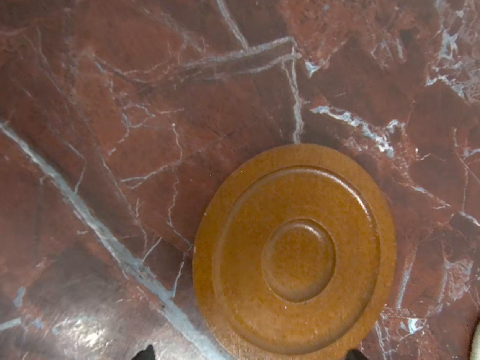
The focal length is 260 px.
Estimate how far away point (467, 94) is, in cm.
15.7
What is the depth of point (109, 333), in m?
0.12
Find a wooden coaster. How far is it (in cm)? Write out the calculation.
Pixel: (294, 245)
Opposite edges: (193, 259), (395, 259)
Span in the image = 395 - 193 = 202 px
True span: about 10.9 cm
Distance = focal length * true span / span in the image = 260 * 10.9 / 202 = 14.0 cm
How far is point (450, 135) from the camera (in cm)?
15.6
